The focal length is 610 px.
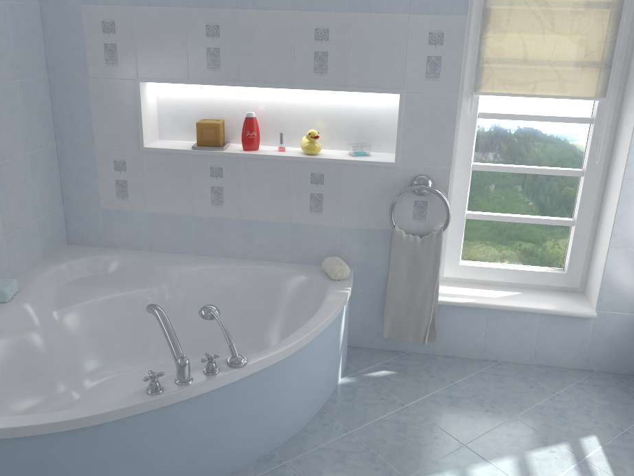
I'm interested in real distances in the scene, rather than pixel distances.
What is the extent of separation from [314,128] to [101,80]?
3.48ft

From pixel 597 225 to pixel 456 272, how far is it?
0.73m

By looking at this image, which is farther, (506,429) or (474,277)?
(474,277)

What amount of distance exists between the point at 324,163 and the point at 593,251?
1.43 meters

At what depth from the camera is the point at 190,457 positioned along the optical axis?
7.18 ft

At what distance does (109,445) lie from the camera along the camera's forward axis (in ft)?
6.57

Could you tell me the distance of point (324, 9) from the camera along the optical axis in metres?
2.71

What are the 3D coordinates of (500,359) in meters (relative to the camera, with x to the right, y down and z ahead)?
(0.94, 0.63, 3.16)

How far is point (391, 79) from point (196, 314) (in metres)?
1.46

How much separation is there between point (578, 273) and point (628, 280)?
0.26 m

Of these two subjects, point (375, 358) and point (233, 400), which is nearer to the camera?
point (233, 400)

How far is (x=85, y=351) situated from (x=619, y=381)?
8.46 ft

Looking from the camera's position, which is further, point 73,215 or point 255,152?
point 73,215

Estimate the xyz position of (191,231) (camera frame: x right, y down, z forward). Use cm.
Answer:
(-65, -4, 317)

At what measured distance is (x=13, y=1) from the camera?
2692 millimetres

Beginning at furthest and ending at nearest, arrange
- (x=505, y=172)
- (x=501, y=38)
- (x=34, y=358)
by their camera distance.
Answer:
(x=505, y=172) → (x=501, y=38) → (x=34, y=358)

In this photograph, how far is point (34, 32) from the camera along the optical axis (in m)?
2.86

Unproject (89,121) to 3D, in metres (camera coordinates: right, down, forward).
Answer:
(-1.13, -0.58, 3.05)

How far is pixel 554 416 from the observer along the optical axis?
2741mm

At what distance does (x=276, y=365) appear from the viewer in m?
2.35

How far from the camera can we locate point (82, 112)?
304 centimetres

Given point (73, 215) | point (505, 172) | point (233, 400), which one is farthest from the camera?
point (73, 215)

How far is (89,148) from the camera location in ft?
10.2
